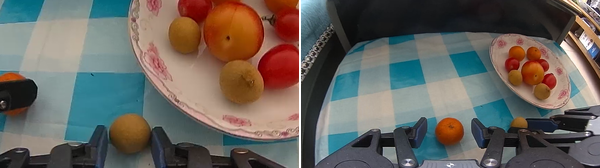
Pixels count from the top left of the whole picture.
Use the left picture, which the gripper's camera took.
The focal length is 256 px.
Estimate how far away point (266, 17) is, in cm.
18.6
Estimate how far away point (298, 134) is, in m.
0.119
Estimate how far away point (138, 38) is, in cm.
17.3
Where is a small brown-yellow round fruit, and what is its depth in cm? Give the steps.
Location: (129, 133)
Opposite edges: (115, 118), (144, 148)
Apparent size = √((144 - 115)² + (148 - 118)²) = 42 px
True size ≈ 2.5 cm
Distance from the camera = focal length · true size / apparent size = 256 · 2.5 / 42 = 15.2 cm
